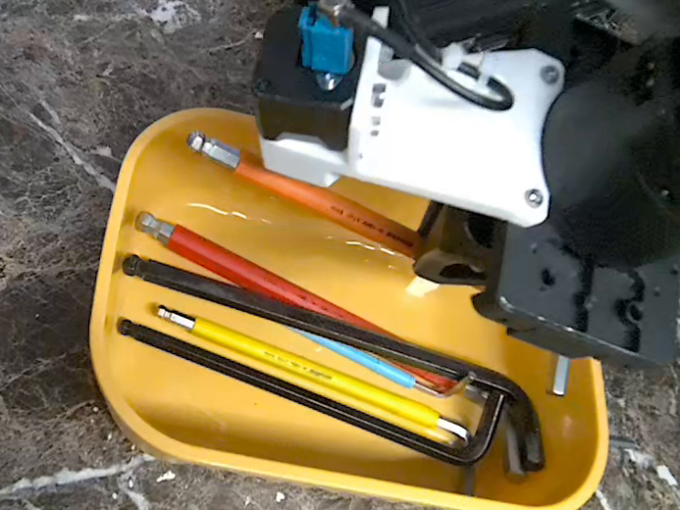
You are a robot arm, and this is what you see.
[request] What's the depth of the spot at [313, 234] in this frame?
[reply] The depth is 38.4 cm.
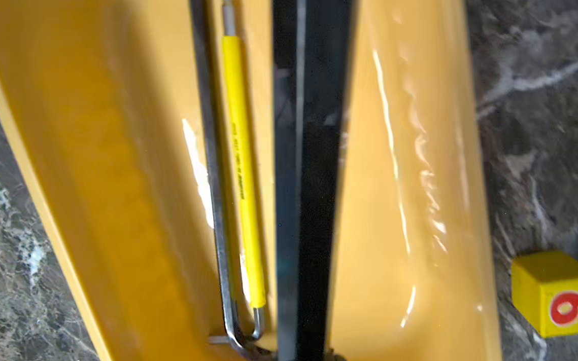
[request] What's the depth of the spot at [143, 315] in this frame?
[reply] The depth is 16.7 cm.
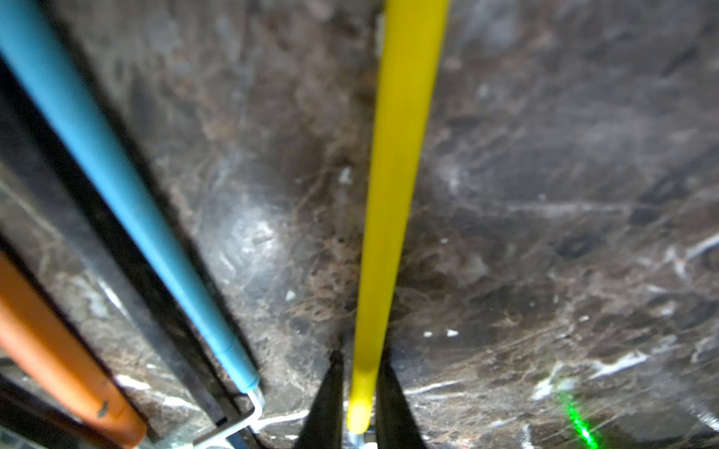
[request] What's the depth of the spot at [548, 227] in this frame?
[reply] The depth is 6.2 cm.
